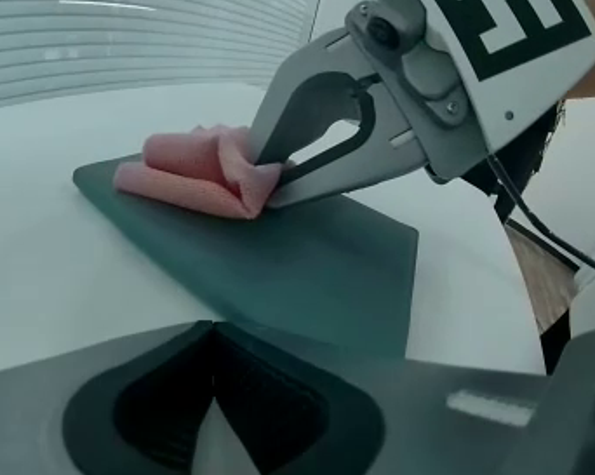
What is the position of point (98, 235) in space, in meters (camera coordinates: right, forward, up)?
(-0.113, 0.122, -0.002)

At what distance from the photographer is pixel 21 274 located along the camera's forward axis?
3.23 inches

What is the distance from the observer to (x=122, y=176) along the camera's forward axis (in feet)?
0.428

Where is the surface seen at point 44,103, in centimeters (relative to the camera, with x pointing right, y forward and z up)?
(-33.4, 21.6, 18.2)

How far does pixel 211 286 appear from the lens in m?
0.117

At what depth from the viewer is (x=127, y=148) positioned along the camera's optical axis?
7.97 inches

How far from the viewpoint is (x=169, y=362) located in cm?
7.1

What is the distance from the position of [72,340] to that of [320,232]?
155 mm

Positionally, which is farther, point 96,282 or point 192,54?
point 192,54

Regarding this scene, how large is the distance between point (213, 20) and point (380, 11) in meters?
0.516

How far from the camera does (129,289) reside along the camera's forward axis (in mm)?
109

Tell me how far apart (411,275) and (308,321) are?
86 millimetres

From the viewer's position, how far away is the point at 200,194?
0.433 ft

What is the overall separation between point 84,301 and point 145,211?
0.062 metres

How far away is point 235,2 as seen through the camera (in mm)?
445

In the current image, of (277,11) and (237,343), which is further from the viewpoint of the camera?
(277,11)

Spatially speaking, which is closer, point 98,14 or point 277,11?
point 98,14

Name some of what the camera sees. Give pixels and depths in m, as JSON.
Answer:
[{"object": "notebook", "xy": [319, 263], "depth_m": 0.168}]
